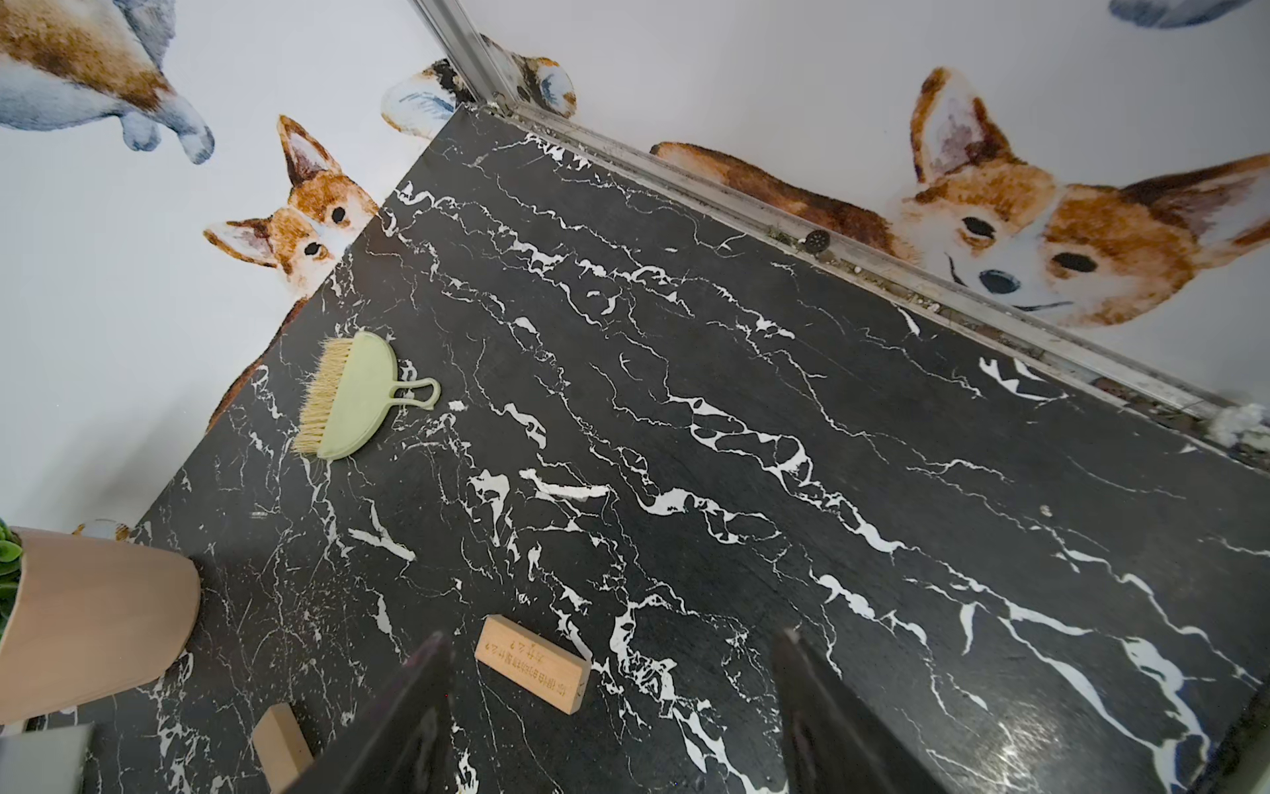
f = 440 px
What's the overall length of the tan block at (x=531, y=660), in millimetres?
About 77 mm, I think.

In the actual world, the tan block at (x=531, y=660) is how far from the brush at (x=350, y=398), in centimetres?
About 28.7 cm apart.

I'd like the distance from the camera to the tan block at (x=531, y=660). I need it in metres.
Approximately 0.276 m.

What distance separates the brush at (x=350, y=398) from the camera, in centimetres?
Estimated at 41.8 cm.

